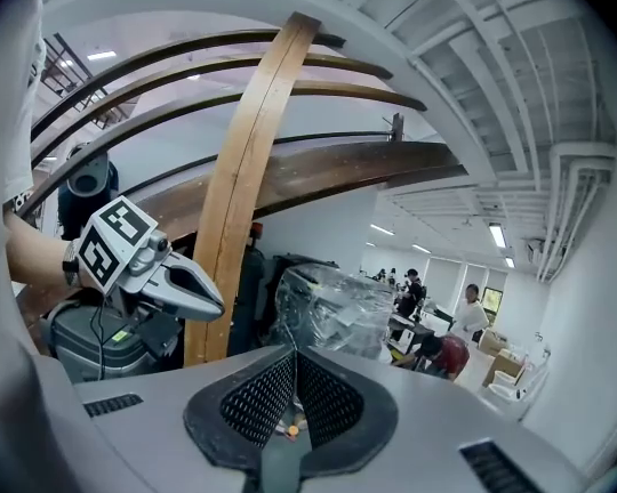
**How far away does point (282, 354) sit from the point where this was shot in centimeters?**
9.2

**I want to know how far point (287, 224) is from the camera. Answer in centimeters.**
199.2

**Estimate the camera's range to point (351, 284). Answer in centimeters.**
90.6

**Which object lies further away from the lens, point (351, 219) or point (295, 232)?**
point (351, 219)

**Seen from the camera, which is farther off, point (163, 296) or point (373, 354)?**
point (373, 354)

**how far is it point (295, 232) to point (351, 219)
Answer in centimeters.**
86.1

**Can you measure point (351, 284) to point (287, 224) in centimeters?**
127.3

